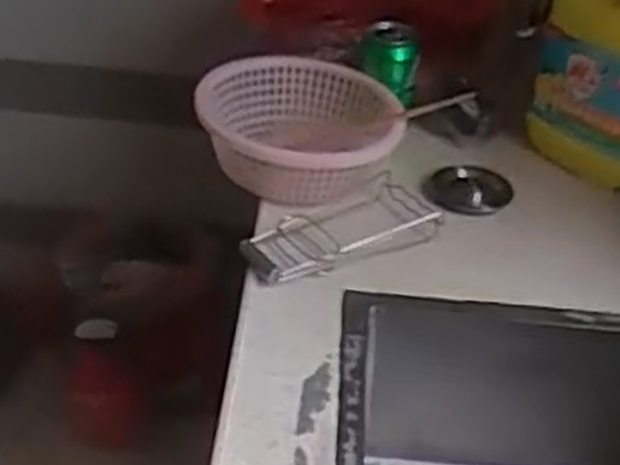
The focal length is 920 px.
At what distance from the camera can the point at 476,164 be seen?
0.955 metres

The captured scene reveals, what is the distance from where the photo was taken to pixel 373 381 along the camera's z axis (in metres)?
0.838

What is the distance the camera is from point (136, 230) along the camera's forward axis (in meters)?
1.599

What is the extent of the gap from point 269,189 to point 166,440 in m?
0.865

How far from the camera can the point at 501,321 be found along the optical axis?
79.8 cm

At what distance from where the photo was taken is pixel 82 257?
1462mm

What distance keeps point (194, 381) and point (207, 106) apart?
790 millimetres

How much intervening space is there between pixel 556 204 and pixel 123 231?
35.43 inches

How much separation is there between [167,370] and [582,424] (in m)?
0.873

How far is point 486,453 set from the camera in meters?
0.879

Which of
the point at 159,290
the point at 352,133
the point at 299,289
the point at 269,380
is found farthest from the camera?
the point at 159,290

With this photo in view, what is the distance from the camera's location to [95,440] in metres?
1.653

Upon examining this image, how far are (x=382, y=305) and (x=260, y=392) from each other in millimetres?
152

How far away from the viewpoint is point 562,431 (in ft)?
2.816

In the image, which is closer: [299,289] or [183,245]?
[299,289]

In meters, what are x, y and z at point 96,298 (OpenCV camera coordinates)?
(-0.337, 0.104, 1.444)

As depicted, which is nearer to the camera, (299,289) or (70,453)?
(299,289)

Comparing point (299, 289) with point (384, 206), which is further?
point (384, 206)

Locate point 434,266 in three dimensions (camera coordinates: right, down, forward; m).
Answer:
(0.112, 0.031, 0.828)

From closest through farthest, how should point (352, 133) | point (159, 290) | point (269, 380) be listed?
point (269, 380) < point (352, 133) < point (159, 290)

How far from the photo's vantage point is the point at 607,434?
854mm

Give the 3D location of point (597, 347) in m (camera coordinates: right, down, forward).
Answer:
(0.251, 0.100, 0.799)

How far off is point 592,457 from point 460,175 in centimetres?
30.1
